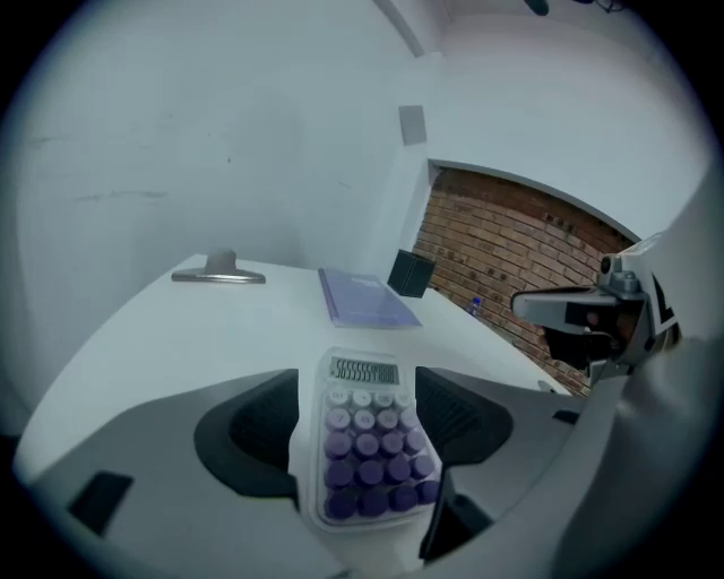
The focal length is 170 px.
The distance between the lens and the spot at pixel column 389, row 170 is 0.933 m.
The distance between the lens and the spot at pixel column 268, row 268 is 0.411 m.
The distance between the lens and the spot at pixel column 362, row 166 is 0.777 m.
